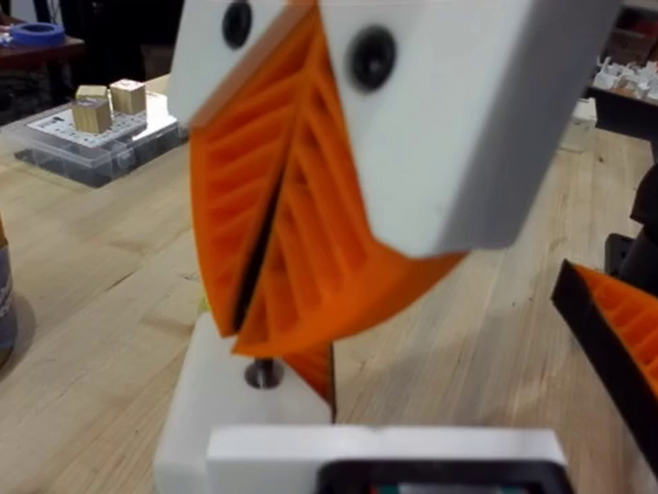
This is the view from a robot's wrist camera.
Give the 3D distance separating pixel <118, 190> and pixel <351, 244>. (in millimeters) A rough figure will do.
Estimated: 485 millimeters.
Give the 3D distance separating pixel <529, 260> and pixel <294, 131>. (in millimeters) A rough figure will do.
Estimated: 441 millimeters.
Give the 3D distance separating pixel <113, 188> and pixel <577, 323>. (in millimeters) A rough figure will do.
Estimated: 497 millimeters.
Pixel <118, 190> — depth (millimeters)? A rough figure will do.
Estimated at 531 millimeters.
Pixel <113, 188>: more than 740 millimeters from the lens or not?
no
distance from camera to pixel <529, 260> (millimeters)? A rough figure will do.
Pixel <529, 260> sits about 506 millimeters away.
